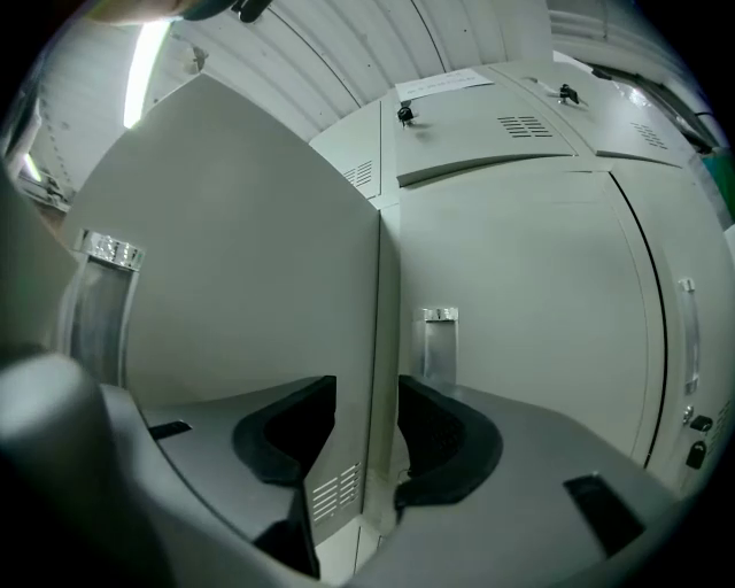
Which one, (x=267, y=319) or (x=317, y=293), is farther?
(x=317, y=293)

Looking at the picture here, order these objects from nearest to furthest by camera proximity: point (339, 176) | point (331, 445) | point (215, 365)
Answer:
point (215, 365)
point (331, 445)
point (339, 176)

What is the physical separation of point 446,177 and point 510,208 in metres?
0.091

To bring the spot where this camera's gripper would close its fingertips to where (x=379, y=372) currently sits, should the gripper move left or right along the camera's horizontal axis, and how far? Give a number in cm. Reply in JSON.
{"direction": "right", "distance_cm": 2.2}

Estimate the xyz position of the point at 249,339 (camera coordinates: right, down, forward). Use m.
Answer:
(-0.069, 0.030, 0.089)

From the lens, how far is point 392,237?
213 millimetres

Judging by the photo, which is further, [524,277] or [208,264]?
[524,277]

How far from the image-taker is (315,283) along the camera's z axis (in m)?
0.135

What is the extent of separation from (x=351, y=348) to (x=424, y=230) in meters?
0.151

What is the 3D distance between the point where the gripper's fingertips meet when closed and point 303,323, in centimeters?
5.0

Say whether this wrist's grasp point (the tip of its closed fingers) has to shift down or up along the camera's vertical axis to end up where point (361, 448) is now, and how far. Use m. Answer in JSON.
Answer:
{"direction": "down", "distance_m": 0.121}

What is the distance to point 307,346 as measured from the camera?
122mm

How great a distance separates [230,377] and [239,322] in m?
0.032

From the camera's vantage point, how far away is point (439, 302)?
0.160 metres

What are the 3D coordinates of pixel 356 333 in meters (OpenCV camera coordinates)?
(-0.009, 0.045, 0.170)

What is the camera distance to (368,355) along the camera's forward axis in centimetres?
18.0

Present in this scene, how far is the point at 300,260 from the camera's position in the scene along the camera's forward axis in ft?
0.414

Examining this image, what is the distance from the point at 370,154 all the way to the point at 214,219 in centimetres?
31.8

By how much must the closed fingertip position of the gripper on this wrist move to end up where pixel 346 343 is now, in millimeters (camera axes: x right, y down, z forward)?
(-11, -2, 50)

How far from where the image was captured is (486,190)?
0.158 meters

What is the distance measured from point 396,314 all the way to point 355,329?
4.9 centimetres

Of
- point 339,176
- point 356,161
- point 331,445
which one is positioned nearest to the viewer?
point 331,445

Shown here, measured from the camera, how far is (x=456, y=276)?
0.157 m

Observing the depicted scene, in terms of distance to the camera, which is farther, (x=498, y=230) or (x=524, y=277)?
(x=498, y=230)

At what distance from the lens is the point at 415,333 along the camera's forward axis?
0.538 feet

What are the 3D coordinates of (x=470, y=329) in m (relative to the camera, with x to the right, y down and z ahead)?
(0.093, 0.035, 0.139)

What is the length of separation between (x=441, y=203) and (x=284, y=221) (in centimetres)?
17.3
